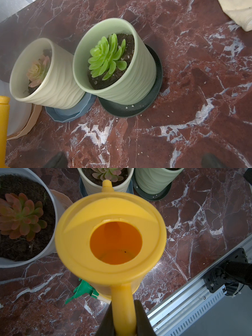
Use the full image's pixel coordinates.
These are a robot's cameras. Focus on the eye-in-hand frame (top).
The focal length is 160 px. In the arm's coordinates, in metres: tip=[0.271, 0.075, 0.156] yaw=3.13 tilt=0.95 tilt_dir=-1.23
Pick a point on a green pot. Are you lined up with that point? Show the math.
Green pot: pixel (128, 82)
Where the gripper would land if lowered vertically: (182, 149)
Error right in the picture ≈ -0.042 m
Error up in the picture ≈ 0.072 m
Picture right, in the arm's axes = (cos(yaw), sin(yaw)) = (cos(3.13), sin(3.13)) = (-1.000, 0.012)
Picture up, in the arm's axes = (-sin(yaw), cos(yaw)) = (-0.012, -1.000)
Move = error right × picture right + error up × picture up = -0.042 × (-1.000, 0.012) + 0.072 × (-0.012, -1.000) = (0.041, -0.073) m
Goal = tip + move = (0.271, 0.075) + (0.041, -0.073) = (0.312, 0.002) m
Distance to move = √(0.041² + (-0.073)²) = 0.084 m
Lined up (within 0.02 m)? 0.084 ≥ 0.02, so no
